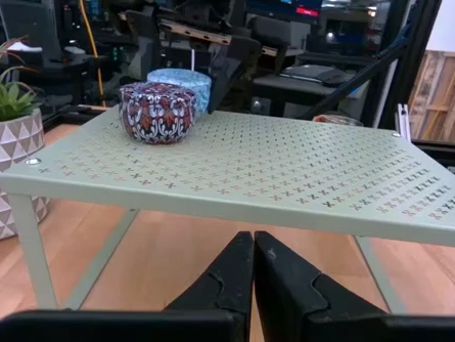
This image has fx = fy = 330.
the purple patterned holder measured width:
5.6 cm
